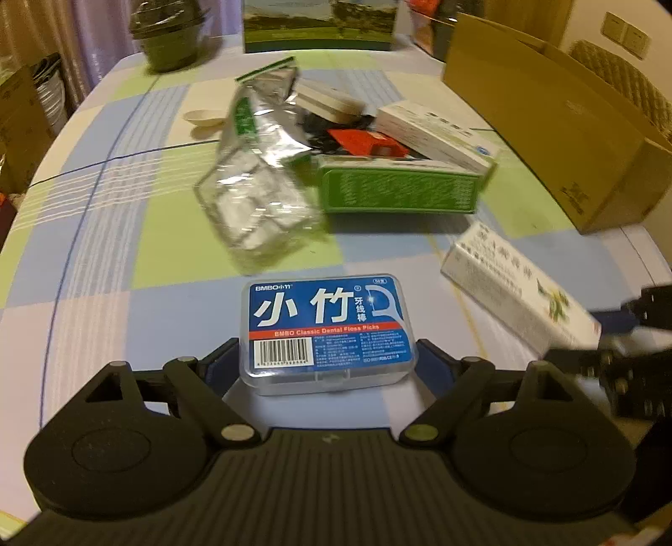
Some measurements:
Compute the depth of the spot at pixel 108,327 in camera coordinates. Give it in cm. about 16.5 cm
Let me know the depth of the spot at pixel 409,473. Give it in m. about 0.048 m
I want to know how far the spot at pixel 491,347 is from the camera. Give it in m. about 0.176 m
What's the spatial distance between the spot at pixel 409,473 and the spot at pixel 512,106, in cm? about 39.7 cm
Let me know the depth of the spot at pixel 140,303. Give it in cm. about 17.8 cm
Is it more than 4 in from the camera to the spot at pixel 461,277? yes
